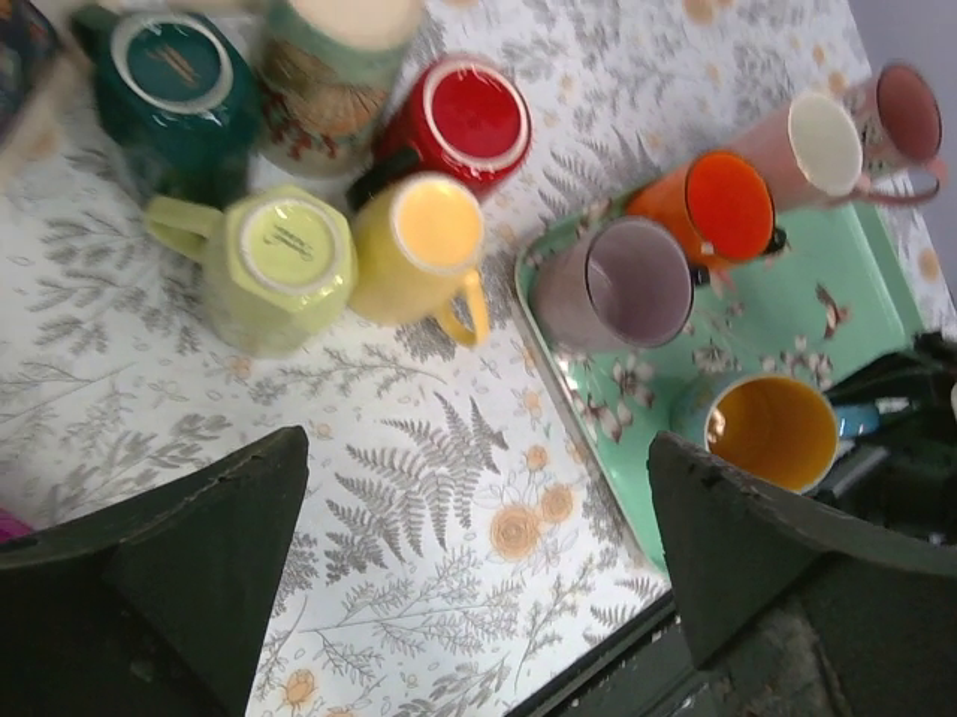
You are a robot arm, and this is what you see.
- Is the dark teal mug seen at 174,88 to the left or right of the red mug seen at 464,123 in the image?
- Left.
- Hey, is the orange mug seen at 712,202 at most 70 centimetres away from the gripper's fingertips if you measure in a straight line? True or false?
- True.
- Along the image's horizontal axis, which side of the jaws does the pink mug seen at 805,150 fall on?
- Right.
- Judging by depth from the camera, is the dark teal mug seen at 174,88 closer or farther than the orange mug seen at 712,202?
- Closer.
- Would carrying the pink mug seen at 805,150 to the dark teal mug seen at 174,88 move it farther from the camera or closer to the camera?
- Closer.
